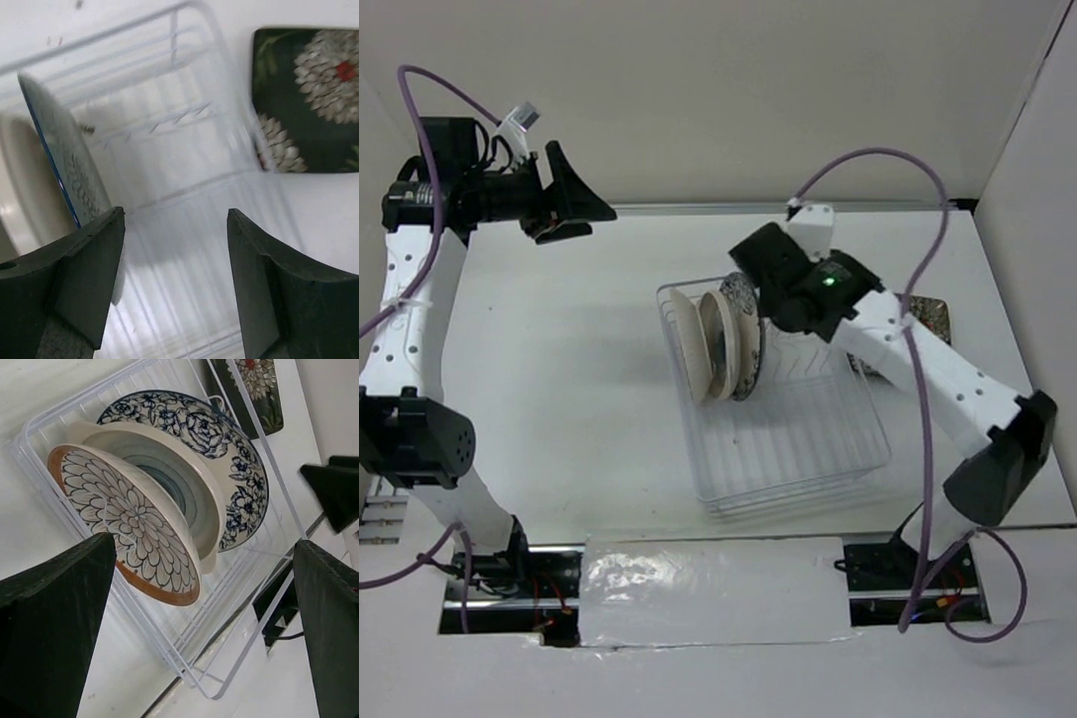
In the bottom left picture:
How far away from the fingertips is the blue-patterned plate at pixel (233,457)? I need it in millimetres. Tell me briefly.
276 millimeters in a straight line.
How far do I shift left or right to line up with the cream plate at pixel (198,482)? I need it in millimetres. Tell me briefly.
14 millimeters to the left, roughly.
What's the left-right separation from the fingertips to the brown-white radial plate at pixel (129,521)? I need it in millimetres. Tell me briefly.
Something like 93 millimeters to the left.
What distance separates the brown-white radial plate at pixel (129,521) from the camera? I need it in millimetres. Tell me briefly.
428 millimeters.
